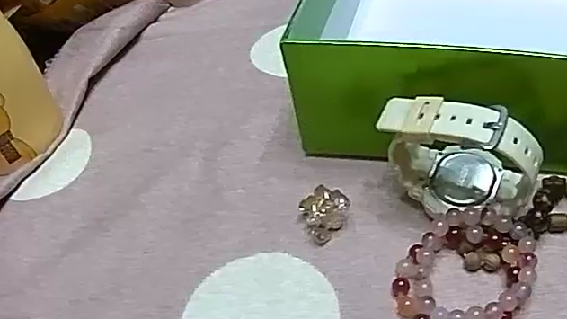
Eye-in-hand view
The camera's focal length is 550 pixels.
1. Pushed sideways the long way to the frame's border, which border does the white watch hit, left or right?
left
2. To group a napkin with the white watch, which side of the photo, right or left, should it be placed on?
right
3. Rotating the image by a half turn, which half holds the green box at (x=509, y=5), right or left?
left
